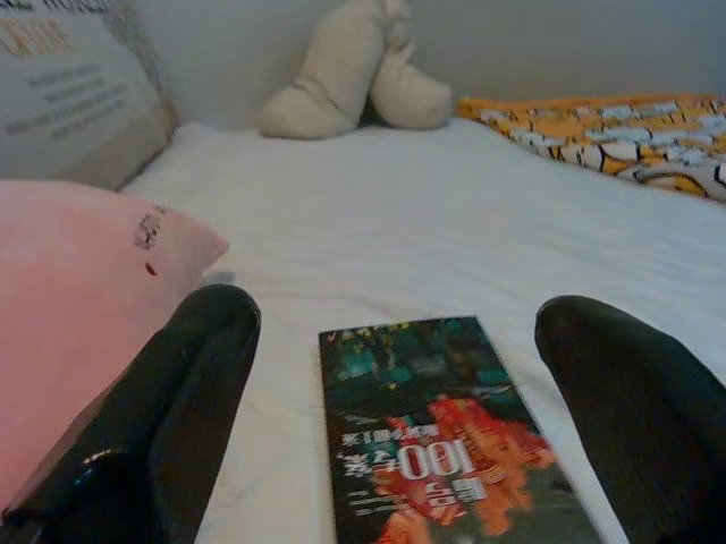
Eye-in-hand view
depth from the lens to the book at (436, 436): 30.3cm
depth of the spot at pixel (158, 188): 76.9cm
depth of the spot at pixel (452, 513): 25.9cm
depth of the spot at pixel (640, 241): 57.5cm
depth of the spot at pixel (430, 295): 46.7cm
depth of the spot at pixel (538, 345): 10.7cm
